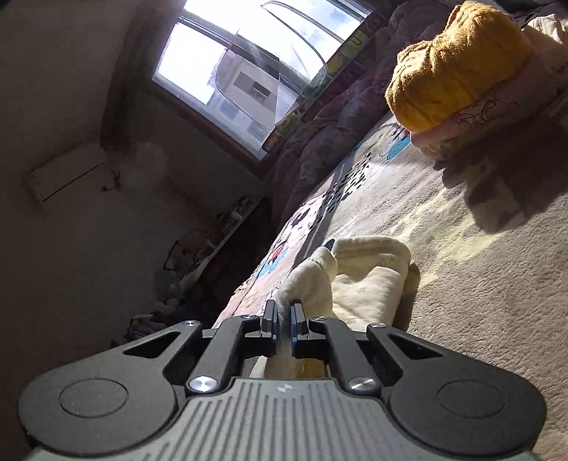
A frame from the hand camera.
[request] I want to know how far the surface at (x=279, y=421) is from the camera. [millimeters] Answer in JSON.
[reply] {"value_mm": 44}
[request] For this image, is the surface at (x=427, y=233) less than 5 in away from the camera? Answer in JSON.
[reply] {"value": false}
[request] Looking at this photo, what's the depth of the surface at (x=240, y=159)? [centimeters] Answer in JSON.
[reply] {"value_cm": 198.3}
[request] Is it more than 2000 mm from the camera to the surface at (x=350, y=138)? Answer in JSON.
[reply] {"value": false}
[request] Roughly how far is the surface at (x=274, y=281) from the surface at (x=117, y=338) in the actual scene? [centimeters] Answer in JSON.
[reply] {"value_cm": 146.6}
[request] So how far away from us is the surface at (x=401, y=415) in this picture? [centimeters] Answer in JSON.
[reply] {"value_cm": 4.2}
